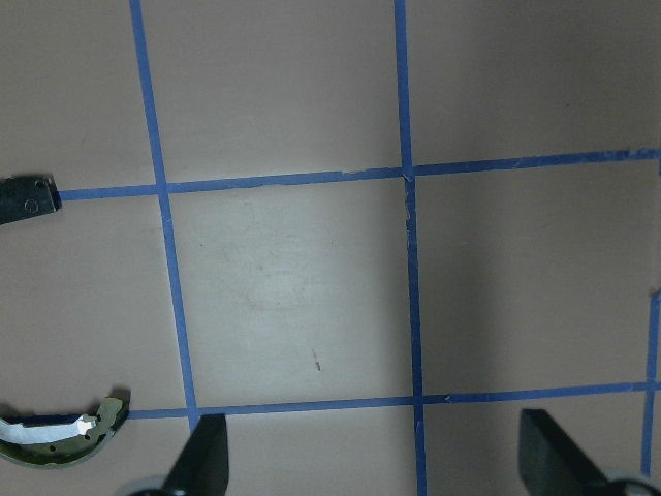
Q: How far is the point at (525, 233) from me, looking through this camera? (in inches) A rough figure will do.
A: about 18 in
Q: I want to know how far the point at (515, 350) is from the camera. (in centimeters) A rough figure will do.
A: about 49 cm
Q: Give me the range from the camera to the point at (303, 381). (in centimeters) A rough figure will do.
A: about 50 cm
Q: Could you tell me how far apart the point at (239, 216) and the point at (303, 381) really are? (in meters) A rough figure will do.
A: about 0.19 m
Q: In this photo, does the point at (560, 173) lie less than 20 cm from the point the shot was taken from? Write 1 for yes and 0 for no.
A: 0
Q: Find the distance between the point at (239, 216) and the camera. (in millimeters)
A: about 471 mm
